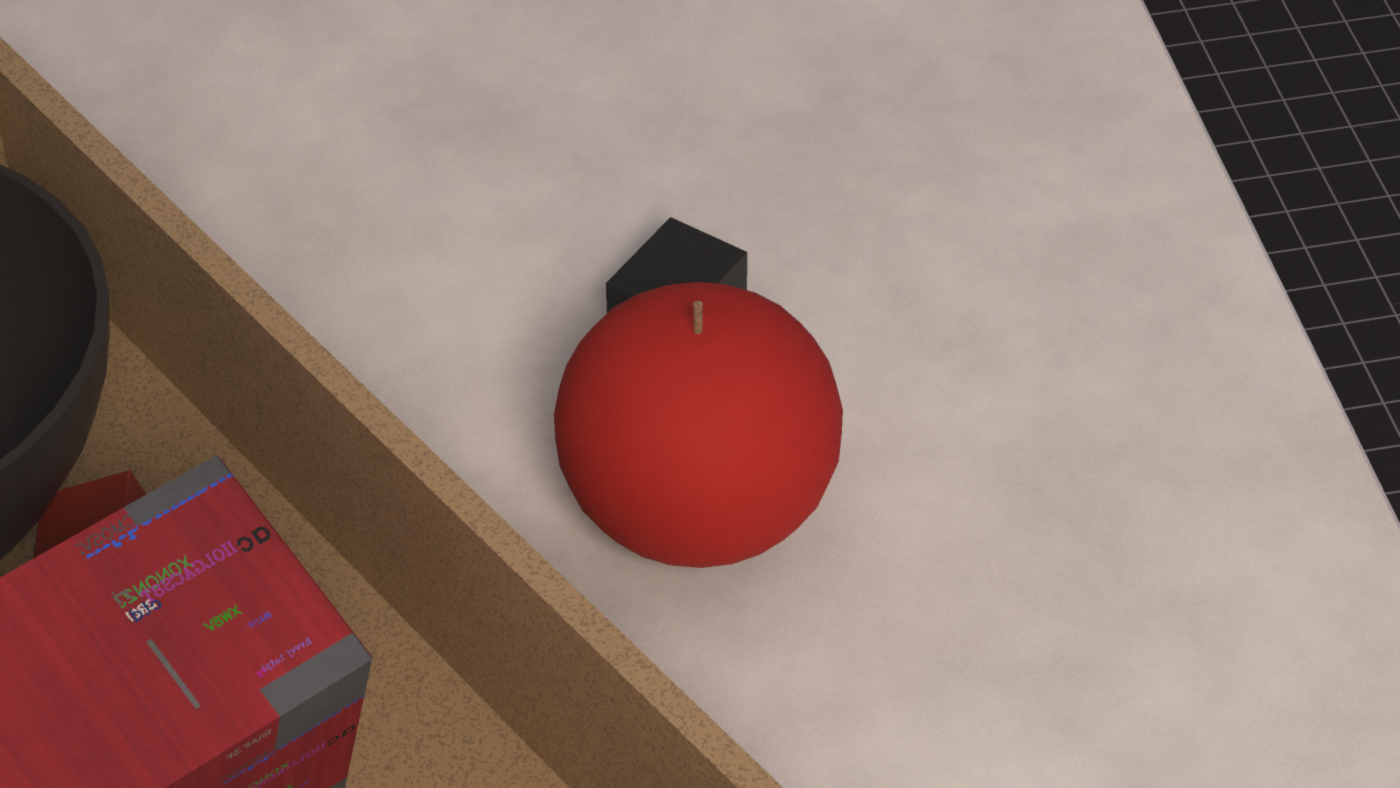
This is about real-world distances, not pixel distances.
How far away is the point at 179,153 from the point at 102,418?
0.392 feet

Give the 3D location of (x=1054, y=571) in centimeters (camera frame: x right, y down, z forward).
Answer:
(10.0, 5.0, 83.4)

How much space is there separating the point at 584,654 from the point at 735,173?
26.1 centimetres

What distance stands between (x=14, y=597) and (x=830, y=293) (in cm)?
30.9

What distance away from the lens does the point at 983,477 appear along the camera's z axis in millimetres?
858

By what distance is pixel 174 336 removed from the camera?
858mm

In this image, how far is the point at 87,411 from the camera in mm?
737

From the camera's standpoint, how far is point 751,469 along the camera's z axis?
78.7cm

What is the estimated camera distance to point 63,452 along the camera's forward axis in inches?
28.66

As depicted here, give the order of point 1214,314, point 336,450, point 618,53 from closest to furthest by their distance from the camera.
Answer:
point 336,450 → point 1214,314 → point 618,53

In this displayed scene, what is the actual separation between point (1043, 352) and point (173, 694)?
12.53 inches

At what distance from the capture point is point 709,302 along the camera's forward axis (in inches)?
31.70

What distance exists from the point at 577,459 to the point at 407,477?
0.057 metres

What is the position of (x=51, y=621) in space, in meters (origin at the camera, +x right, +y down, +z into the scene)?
(-0.150, 0.053, 0.686)

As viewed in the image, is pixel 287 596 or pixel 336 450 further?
pixel 336 450

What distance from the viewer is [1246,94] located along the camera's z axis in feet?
7.419

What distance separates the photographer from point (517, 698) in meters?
0.778

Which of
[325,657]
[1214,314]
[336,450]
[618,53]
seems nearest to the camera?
[325,657]

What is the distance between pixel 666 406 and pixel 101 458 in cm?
18.2

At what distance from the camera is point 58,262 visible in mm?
791

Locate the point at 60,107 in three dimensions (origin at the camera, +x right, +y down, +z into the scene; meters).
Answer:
(-0.185, -0.083, 0.857)

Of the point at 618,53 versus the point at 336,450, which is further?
the point at 618,53
